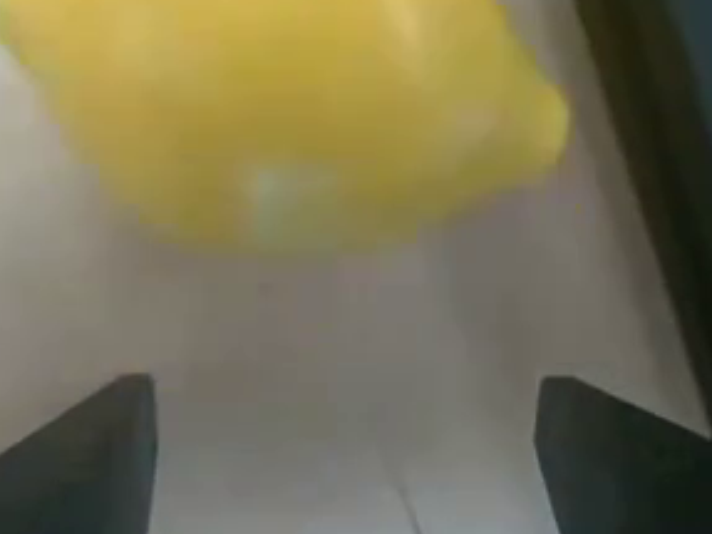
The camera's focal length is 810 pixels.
I'd like the distance from the camera to the black frame rail located at column 656, row 70. A rough figure will do. ~98 mm
Quick one: depth of the point at column 534, row 55? A rough figure will do. ~98 mm
How far is the point at column 264, row 296 from where the picture was taken? A rough figure will do. ~92 mm
How far back from the lens is the point at column 65, row 13? A rough figure will do. ~81 mm
For this image, determine the depth of the point at column 673, row 43. A rough figure will do. ~95 mm
